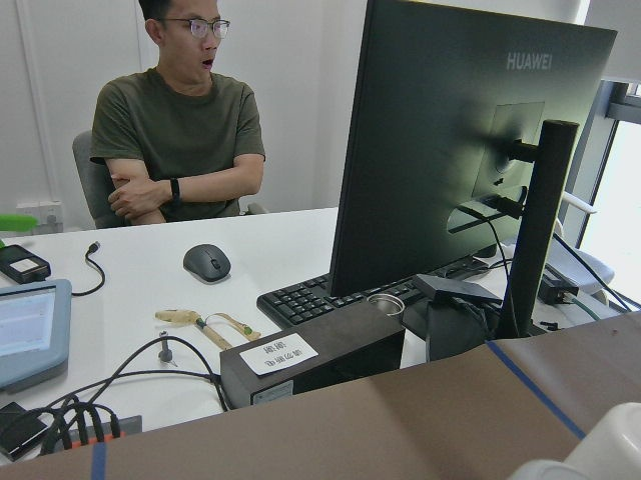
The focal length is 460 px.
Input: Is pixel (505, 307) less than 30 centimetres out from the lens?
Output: No
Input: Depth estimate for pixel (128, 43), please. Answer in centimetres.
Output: 192.5 centimetres
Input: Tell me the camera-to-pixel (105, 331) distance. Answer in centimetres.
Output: 67.2 centimetres
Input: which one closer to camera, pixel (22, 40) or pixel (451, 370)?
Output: Pixel (451, 370)
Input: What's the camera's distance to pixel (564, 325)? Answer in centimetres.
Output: 75.9 centimetres
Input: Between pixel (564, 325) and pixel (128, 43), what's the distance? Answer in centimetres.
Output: 192.8 centimetres
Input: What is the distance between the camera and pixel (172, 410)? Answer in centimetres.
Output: 54.9 centimetres
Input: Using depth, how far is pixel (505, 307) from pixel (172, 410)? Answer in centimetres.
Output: 45.4 centimetres
